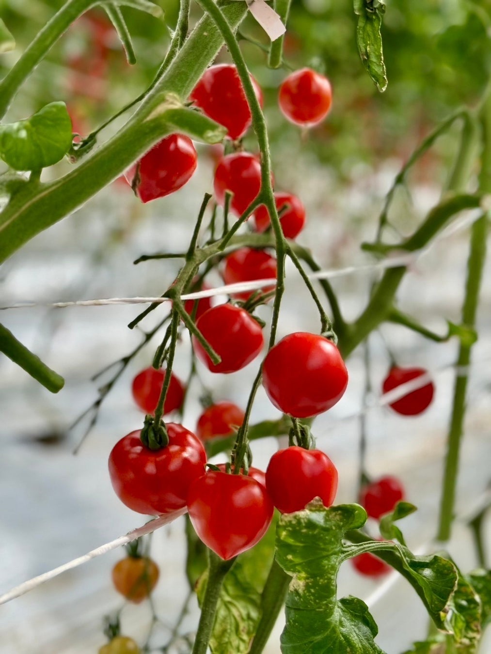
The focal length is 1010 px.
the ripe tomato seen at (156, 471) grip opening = 0.032 m
